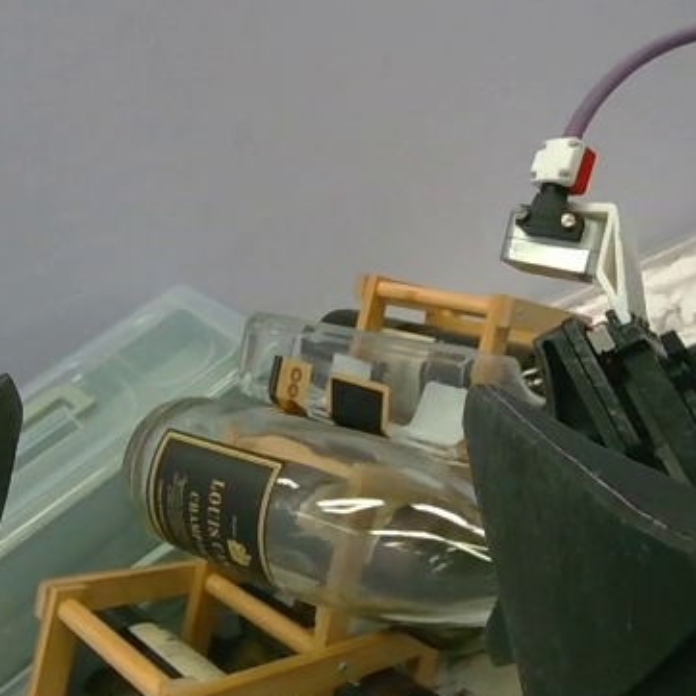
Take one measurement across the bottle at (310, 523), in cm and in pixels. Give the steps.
Real size ≈ 7.8 cm
Endpoints: (291, 595), (338, 426)
Size in pixels = √((338 - 291)² + (595 - 426)²) = 175 px
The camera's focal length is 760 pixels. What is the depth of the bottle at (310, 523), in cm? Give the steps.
Distance = focal length · real size / size in pixels = 760 · 7.8 / 175 = 33.9 cm
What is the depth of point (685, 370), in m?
0.251
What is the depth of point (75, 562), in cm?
54.7
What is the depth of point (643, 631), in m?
0.078
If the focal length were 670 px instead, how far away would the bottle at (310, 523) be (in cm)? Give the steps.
Distance = focal length · real size / size in pixels = 670 · 7.8 / 175 = 29.9 cm
